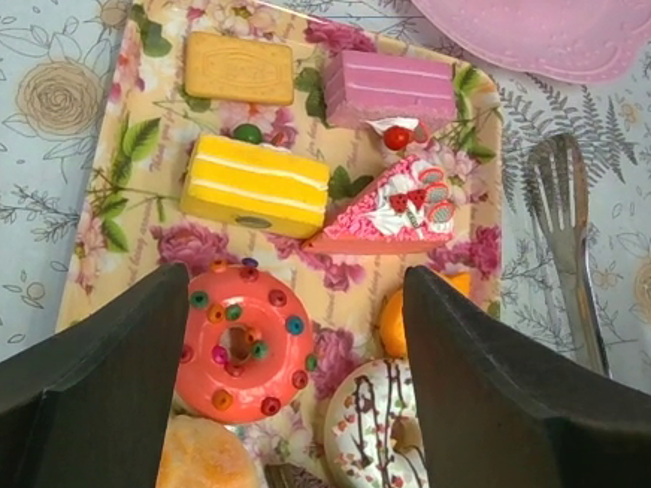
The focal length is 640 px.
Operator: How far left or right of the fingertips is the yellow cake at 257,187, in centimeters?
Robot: 2.0 cm to the left
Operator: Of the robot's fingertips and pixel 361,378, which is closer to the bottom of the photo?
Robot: Pixel 361,378
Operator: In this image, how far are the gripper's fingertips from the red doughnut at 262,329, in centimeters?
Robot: 12.8 cm
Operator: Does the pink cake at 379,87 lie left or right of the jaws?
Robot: Right
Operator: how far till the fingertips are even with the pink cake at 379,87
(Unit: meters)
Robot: 0.175 m
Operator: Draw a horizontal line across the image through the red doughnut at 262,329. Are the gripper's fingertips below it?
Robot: No
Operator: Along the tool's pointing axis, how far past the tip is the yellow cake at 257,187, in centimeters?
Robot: 10.9 cm
